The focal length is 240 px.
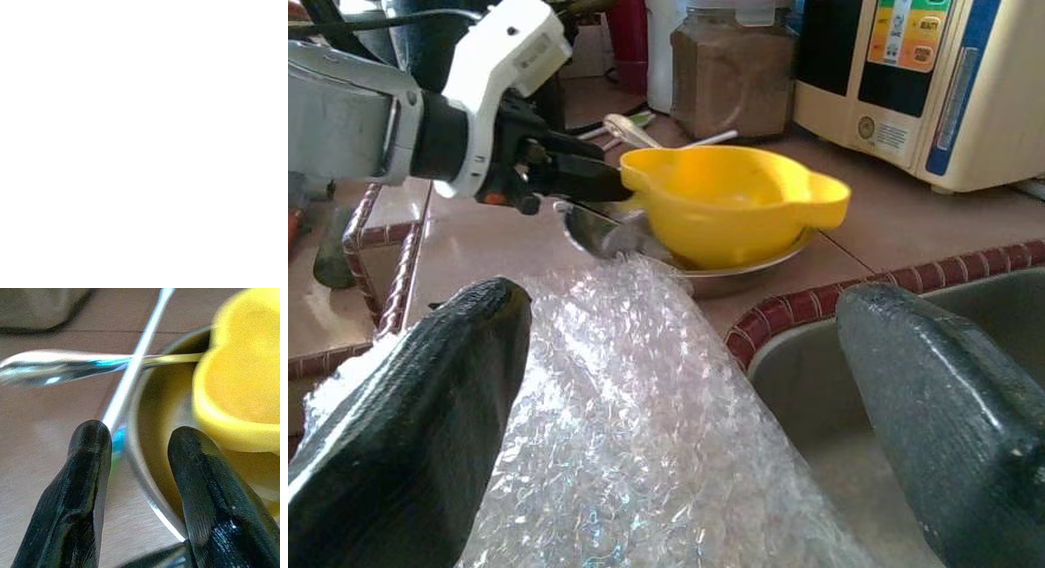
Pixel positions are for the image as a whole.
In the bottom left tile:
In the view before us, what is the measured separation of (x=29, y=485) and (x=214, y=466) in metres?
0.126

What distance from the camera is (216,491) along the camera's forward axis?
0.064 meters

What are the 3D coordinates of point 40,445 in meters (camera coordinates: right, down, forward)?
(-0.072, 0.013, 0.167)

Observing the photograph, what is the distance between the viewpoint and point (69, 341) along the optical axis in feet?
0.772

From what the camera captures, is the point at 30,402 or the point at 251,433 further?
the point at 30,402

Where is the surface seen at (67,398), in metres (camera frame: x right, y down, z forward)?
(-0.060, -0.024, 0.190)

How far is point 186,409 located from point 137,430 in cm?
4.0

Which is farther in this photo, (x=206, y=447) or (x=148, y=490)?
(x=148, y=490)

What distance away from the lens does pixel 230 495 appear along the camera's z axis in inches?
2.47

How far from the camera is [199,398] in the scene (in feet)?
0.317

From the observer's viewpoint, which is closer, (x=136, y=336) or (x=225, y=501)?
(x=225, y=501)

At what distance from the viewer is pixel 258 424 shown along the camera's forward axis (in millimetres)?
87

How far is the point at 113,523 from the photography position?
12.7 cm

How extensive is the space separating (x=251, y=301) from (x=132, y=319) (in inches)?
5.20

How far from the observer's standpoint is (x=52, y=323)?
230mm

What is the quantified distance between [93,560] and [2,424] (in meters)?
0.161

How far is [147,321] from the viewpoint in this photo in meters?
0.234
